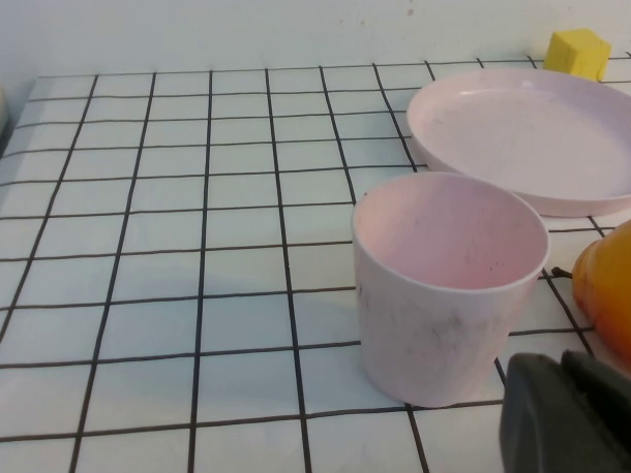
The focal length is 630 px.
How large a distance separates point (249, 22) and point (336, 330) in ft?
1.09

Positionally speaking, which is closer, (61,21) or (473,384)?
(473,384)

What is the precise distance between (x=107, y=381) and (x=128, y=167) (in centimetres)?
18.9

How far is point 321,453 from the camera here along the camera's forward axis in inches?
10.97

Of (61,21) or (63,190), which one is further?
(61,21)

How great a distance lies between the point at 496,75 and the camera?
21.17 inches

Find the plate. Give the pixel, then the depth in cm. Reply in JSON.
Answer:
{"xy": [531, 134], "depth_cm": 49.0}

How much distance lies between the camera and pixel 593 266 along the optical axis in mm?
323

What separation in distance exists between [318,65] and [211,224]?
0.821 ft

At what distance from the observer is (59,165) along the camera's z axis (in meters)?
0.45

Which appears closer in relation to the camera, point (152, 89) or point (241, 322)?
point (241, 322)

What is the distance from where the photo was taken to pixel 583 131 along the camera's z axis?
49.7 centimetres

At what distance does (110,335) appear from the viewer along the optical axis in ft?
1.08

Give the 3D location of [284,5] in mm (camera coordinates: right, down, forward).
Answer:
(-27, -202, 552)

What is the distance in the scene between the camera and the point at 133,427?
287 millimetres

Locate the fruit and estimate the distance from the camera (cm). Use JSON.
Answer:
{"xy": [619, 288], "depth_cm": 30.2}

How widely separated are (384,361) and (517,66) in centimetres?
41.0

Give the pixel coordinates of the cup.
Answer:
[447,284]

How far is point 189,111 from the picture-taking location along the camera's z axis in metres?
0.52

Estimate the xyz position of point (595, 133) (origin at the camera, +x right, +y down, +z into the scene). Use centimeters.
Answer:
(21.8, -8.0, 49.4)
